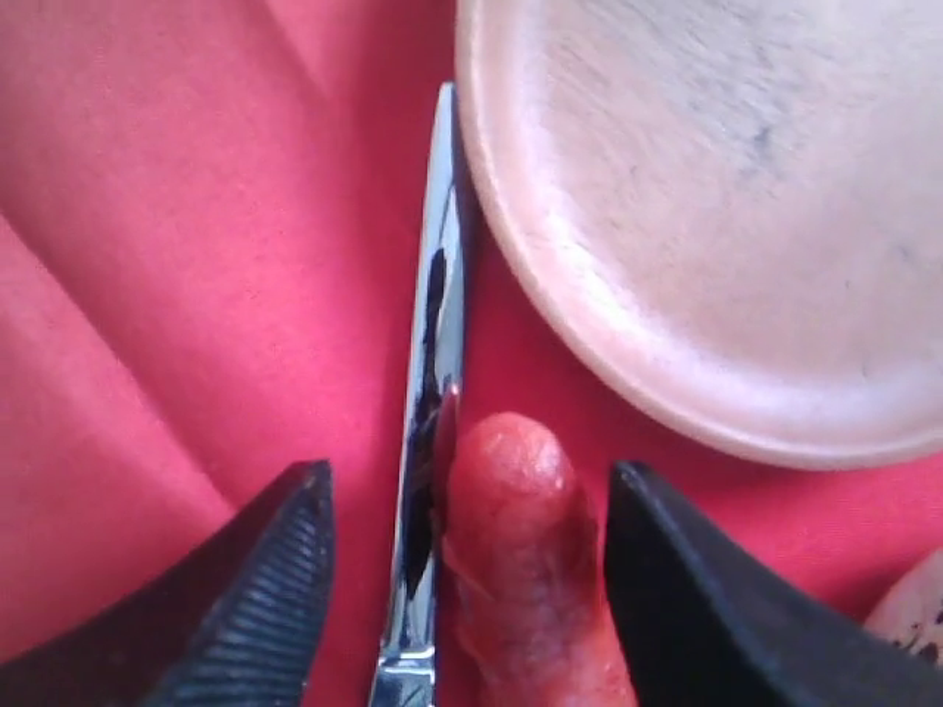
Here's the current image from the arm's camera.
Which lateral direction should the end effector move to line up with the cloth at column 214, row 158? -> Left.
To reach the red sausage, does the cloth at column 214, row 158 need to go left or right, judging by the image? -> Right.
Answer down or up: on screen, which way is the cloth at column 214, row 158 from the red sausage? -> Up.
